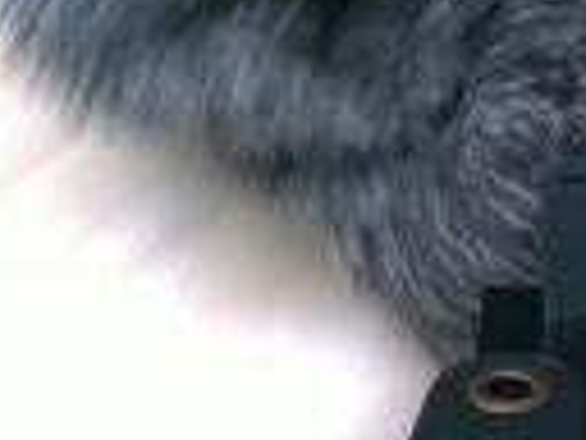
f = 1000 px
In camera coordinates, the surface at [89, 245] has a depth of 16.8cm.
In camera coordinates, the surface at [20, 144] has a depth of 18.2cm.
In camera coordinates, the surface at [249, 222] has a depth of 16.3cm.
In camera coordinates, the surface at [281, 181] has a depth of 15.5cm.
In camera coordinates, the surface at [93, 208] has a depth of 17.2cm.
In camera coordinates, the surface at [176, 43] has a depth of 12.8cm.
